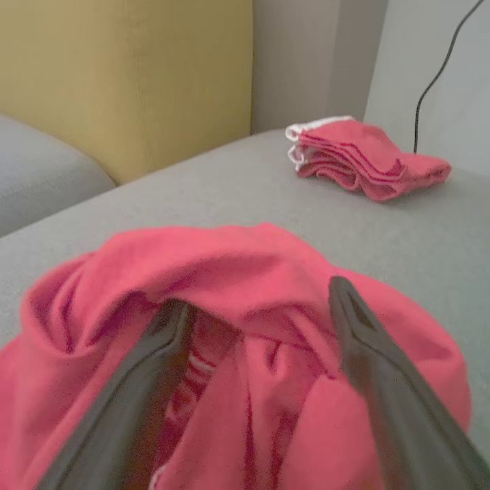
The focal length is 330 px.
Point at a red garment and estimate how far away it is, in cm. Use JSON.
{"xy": [344, 152], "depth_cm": 35.0}
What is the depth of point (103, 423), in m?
0.062
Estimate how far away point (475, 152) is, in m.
0.713
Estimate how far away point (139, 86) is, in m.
0.507
